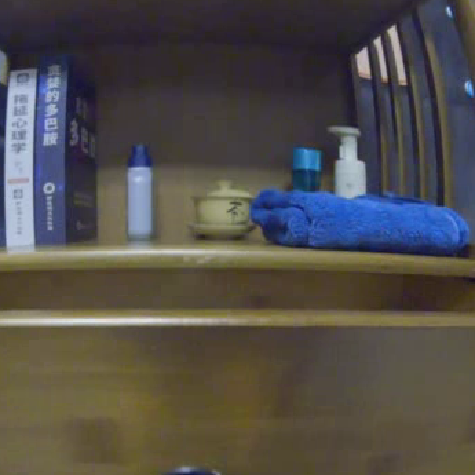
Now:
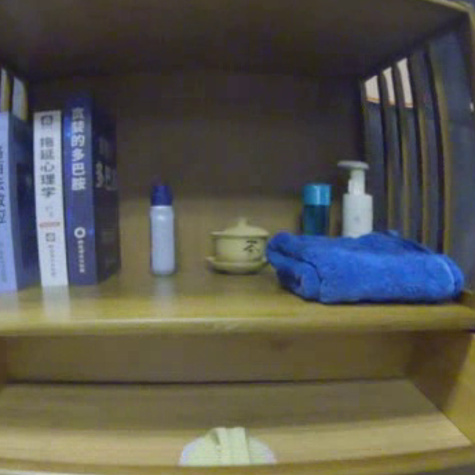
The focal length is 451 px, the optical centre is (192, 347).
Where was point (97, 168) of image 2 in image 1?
[71, 126]
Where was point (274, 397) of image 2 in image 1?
hidden
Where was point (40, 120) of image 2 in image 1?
[16, 78]
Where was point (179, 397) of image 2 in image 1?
hidden
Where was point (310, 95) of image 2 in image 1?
[299, 66]
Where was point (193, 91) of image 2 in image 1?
[178, 61]
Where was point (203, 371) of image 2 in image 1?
hidden
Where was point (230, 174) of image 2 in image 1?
[215, 142]
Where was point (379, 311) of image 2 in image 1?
[377, 257]
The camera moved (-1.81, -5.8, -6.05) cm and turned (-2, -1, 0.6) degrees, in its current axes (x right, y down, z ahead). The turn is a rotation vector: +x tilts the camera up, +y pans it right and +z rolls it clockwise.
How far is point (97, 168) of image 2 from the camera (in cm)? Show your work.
In image 1: (71, 126)
Lens distortion: too large to triangulate
Estimated depth ≈ 49.6 cm
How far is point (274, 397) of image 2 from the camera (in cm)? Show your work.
In image 1: hidden, so can't triangulate
Estimated depth ≈ 47.6 cm
